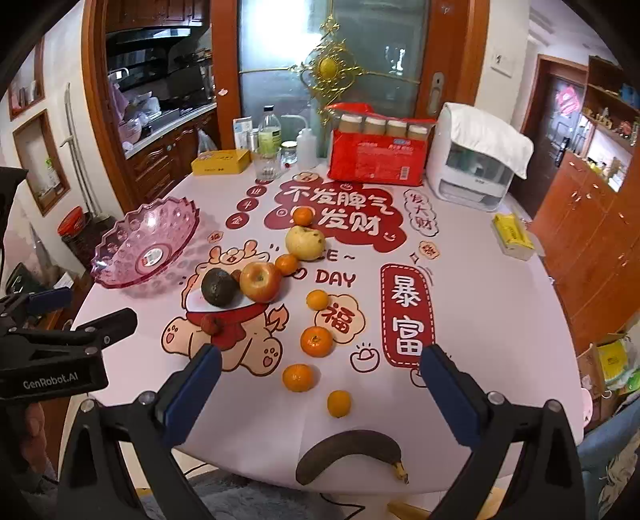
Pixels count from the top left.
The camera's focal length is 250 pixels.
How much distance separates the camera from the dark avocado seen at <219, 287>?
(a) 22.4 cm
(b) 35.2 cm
b
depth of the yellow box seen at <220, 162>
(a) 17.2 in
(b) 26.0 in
b
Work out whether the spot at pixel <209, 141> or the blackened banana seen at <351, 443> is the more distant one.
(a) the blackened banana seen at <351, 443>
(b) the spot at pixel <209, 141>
b
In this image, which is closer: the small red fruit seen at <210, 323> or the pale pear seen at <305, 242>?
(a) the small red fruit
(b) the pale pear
a
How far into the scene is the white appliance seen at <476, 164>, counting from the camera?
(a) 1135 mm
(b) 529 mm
b
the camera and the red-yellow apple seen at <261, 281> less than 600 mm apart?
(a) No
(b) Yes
b
